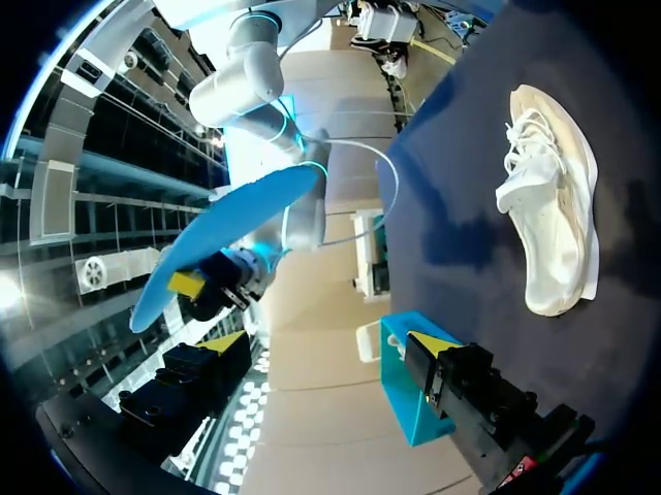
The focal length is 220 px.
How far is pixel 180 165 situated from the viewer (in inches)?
185.66

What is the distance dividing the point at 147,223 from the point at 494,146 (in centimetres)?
589.8

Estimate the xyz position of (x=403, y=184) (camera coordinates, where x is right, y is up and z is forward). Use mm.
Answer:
(272, 250, 738)

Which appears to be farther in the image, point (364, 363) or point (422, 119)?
point (364, 363)

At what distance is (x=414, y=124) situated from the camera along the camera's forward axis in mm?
550

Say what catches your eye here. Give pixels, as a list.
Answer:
- blue underside [232,232]

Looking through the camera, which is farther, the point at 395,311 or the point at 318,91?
the point at 318,91

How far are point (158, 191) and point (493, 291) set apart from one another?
6.271 metres

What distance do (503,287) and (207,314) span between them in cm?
50.3

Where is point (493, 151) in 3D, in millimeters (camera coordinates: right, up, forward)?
(297, 184, 279)

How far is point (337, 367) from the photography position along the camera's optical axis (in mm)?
2327

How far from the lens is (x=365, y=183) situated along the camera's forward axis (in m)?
2.193

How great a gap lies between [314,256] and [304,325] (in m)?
0.928

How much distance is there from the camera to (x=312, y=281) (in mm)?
2478

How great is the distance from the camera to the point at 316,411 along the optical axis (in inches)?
70.70

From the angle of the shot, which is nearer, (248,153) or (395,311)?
(395,311)

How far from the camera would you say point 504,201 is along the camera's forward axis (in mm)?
149

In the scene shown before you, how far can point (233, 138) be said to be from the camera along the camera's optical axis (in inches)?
62.84
